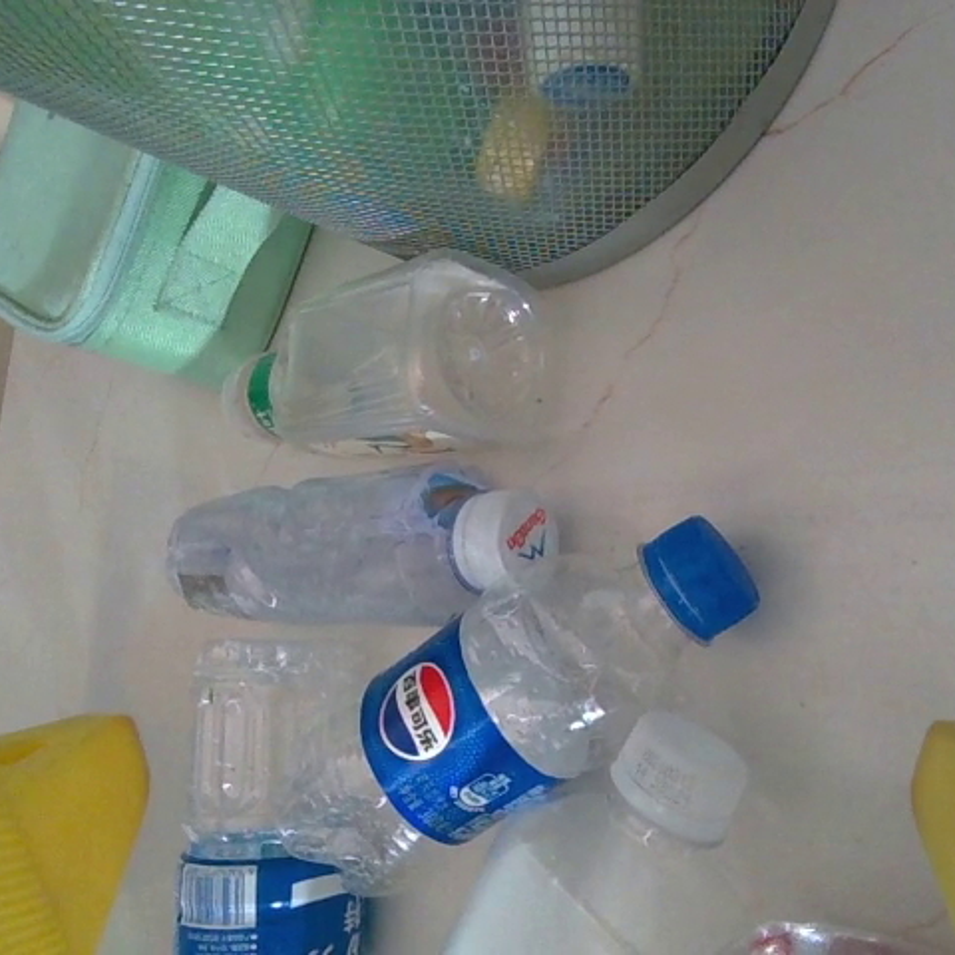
Counting pixel rows from the top of the image, which of the blue cap at (697, 575) or the white cap at (679, 776) has the higher row index?
Answer:
The white cap
Does a band rising from the image's bottom edge touch the white cap at (679, 776) before it touches the blue cap at (697, 575)?
Answer:
Yes
Would a rule saying the gripper must be to the left of the blue cap at (697, 575), in the camera's view, be satisfied?
Answer:
Yes
